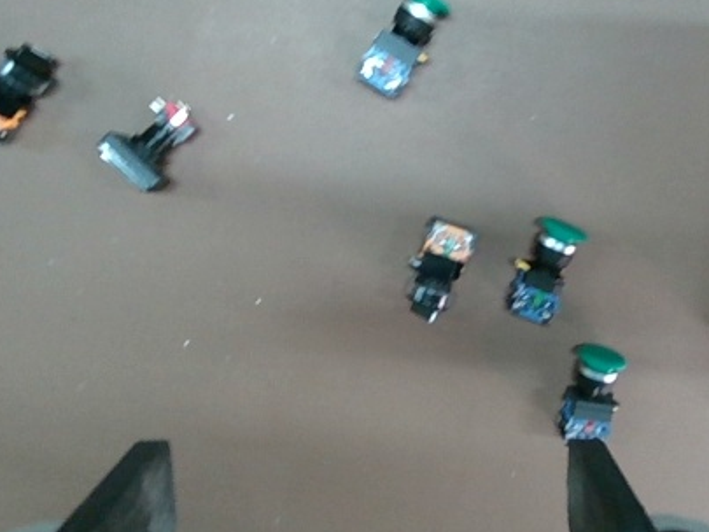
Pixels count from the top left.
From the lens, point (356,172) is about 52.7 centimetres away.
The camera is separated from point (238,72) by 51.4 centimetres.
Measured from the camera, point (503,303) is 54.7 centimetres away.
